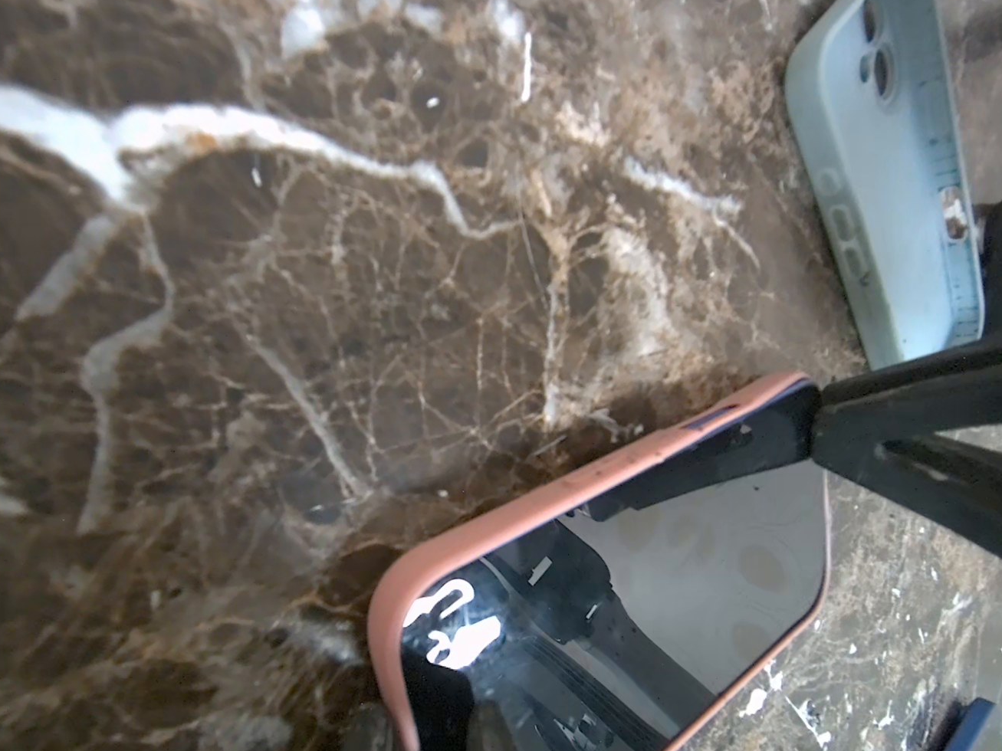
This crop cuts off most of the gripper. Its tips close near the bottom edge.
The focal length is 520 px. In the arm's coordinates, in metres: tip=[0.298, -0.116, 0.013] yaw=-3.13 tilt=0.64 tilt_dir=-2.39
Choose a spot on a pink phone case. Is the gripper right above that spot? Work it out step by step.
Pink phone case: at (391, 618)
Going straight down, the gripper lands at: (422, 739)
Offset right in the picture ≈ -0.007 m
Offset up in the picture ≈ 0.023 m
Picture right, in the arm's axes = (cos(yaw), sin(yaw)) = (cos(-3.13), sin(-3.13)) = (-1.000, -0.012)
Picture up, in the arm's axes = (-sin(yaw), cos(yaw)) = (0.012, -1.000)
Move = offset right × picture right + offset up × picture up = -0.007 × (-1.000, -0.012) + 0.023 × (0.012, -1.000) = (0.007, -0.023) m
New position = tip + move = (0.298, -0.116) + (0.007, -0.023) = (0.305, -0.139) m
Distance to move = √(0.007² + (-0.023)²) = 0.024 m
Lined up (within 0.02 m)? 0.024 ≥ 0.02, so no
